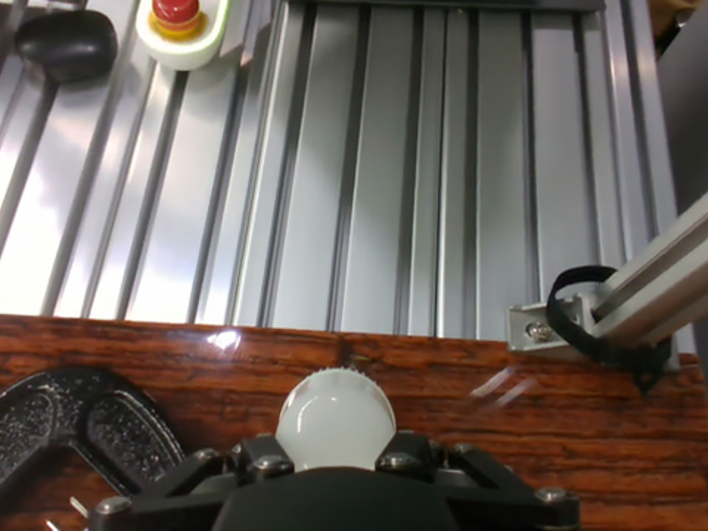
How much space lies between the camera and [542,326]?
38.8cm

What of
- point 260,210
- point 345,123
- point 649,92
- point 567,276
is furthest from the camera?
point 649,92

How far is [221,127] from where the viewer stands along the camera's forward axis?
43.6 cm

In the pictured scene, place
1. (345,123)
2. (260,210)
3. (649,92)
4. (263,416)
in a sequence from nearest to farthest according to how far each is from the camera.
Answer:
(263,416) < (260,210) < (345,123) < (649,92)

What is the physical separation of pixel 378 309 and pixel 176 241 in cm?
12.8

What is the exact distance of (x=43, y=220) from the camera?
1.299 ft

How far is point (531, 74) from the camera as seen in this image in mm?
483

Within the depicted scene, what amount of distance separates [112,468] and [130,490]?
0.047ft

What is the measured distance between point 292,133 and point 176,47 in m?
0.090

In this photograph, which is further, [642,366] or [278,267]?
[278,267]

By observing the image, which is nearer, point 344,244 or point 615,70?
point 344,244

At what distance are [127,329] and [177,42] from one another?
18.6cm

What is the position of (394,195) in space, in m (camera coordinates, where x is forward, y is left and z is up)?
(0.428, -0.026, 0.045)

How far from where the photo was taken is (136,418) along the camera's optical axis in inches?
13.30

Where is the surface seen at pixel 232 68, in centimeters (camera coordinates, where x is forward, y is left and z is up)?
(45.7, 8.4, 13.6)

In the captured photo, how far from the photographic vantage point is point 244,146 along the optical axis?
0.432 meters

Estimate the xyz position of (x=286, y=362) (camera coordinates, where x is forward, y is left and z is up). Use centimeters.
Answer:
(37.4, 3.8, -5.4)

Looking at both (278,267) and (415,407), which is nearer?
(415,407)

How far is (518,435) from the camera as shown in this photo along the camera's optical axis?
372 millimetres

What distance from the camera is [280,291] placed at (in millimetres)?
393

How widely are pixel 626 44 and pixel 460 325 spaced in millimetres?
267

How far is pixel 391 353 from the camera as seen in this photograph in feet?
1.255

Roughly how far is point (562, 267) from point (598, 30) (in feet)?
0.674
